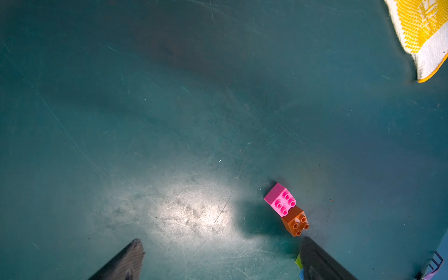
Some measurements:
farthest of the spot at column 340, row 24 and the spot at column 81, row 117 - the spot at column 340, row 24
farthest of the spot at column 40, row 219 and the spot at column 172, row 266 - the spot at column 172, row 266
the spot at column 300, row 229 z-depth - 24.1 cm
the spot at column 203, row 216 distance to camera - 21.2 cm
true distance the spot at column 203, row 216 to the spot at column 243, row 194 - 6.1 cm
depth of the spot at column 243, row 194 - 22.3 cm
